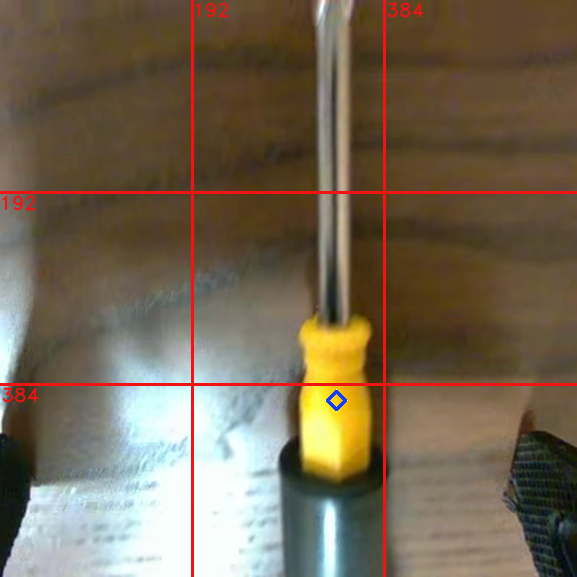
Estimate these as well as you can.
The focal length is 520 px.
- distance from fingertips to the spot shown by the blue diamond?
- 2.7cm.
